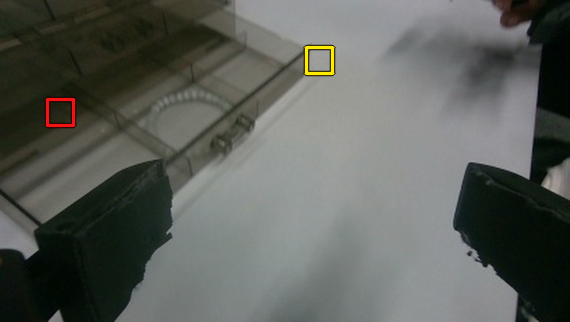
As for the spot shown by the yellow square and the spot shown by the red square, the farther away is the spot shown by the yellow square.
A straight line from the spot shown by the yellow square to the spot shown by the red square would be 0.222 m long.
